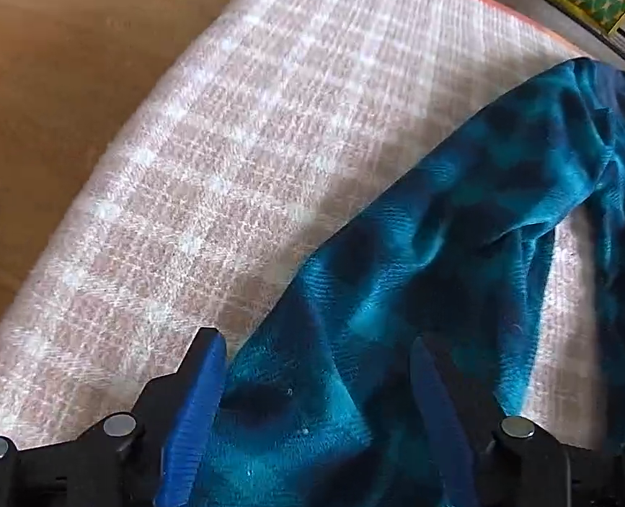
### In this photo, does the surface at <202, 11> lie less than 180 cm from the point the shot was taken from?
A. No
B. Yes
B

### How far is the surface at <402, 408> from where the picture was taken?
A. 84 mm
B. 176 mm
B

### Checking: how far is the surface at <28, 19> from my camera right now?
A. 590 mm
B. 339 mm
A

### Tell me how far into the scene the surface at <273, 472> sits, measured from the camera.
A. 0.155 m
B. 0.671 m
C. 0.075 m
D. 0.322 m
A

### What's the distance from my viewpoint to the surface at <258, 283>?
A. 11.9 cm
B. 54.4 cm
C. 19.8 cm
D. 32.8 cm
C

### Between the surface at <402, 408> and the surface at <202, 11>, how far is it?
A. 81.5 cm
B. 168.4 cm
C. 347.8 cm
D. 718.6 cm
A

